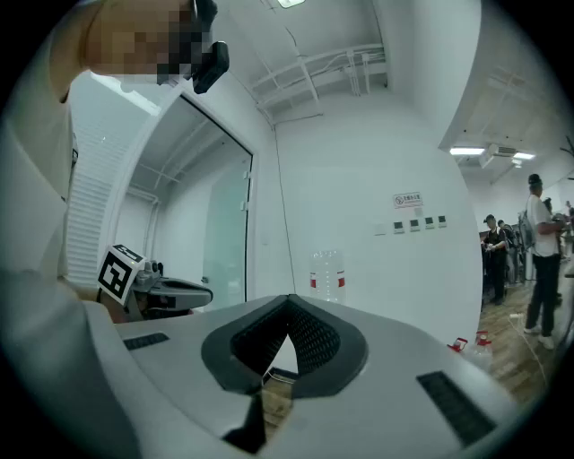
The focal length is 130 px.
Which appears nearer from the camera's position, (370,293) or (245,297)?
(370,293)

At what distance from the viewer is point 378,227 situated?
0.96 m

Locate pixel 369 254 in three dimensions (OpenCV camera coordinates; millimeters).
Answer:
(642, 179, 962)

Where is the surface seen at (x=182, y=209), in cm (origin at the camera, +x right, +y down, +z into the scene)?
(-222.7, -46.4, 244.4)

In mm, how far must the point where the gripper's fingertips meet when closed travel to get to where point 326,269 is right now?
809

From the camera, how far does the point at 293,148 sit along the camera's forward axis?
1.46 meters

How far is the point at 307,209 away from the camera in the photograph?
1.25m

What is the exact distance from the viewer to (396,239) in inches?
34.93

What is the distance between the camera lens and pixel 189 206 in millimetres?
2294

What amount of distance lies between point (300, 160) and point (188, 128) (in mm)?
2386

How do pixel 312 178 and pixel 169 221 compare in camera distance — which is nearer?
pixel 312 178

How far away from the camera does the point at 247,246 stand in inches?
43.36

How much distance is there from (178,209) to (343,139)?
10.904 feet

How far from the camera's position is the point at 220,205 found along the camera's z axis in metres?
1.52

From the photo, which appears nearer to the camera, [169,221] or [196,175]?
[196,175]

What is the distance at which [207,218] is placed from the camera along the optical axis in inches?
66.50

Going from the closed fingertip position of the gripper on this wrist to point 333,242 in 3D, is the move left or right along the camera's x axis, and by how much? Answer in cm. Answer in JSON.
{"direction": "right", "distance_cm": 38.6}

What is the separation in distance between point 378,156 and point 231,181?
1.56 metres

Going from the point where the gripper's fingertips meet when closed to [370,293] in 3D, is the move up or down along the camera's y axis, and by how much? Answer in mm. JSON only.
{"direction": "down", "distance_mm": 429}

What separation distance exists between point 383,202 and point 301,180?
2.579 ft

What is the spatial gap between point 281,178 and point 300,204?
0.41 metres

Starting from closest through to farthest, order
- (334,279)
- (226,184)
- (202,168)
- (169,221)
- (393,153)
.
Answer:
(334,279) → (393,153) → (226,184) → (202,168) → (169,221)

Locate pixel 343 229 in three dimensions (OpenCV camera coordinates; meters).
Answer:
(0.460, -0.018, 1.084)

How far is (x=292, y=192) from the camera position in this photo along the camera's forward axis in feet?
4.42

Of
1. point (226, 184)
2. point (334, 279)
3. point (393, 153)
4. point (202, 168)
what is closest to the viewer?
point (334, 279)

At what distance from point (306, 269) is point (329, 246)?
279 mm

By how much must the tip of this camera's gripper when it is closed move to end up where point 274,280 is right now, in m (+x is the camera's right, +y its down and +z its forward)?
(-0.115, 0.415, 1.146)
